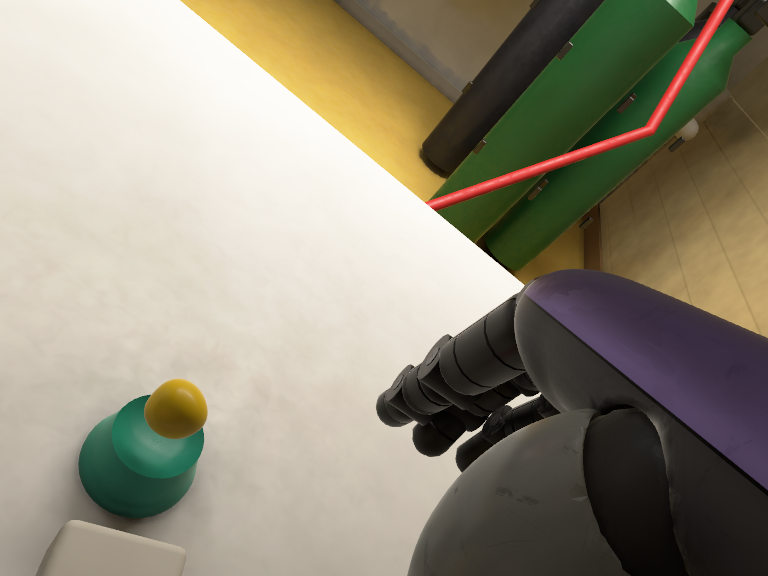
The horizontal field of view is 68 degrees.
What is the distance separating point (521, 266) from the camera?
9.623 feet

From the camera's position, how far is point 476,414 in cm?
32.8

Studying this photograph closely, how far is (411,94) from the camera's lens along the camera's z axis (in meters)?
3.814

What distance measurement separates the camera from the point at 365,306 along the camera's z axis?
918 millimetres

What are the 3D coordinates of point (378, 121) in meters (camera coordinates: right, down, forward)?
(-0.031, -0.949, 3.235)

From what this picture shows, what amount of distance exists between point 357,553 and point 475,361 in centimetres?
47.8

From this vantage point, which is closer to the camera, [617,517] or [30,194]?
[617,517]

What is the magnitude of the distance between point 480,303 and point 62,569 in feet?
2.877

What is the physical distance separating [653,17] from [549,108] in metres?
0.471

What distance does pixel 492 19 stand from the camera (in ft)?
12.915

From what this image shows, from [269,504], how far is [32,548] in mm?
221

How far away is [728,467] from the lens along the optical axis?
9.6 centimetres

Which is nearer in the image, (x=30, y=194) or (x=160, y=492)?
(x=160, y=492)

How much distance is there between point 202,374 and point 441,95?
12.678ft

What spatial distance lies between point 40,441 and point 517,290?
971mm

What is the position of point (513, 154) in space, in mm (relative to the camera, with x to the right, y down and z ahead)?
(561, -579, 2459)

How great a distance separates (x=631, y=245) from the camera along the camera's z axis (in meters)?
3.340

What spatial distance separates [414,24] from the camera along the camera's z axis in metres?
4.099

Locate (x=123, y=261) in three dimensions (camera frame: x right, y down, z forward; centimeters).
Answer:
(-32.1, -3.3, 69.9)

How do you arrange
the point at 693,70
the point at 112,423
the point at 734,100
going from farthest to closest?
the point at 734,100 > the point at 693,70 > the point at 112,423

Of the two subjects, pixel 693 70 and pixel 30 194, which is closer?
pixel 30 194

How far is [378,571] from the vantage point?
638mm

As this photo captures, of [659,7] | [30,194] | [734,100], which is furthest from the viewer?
[734,100]
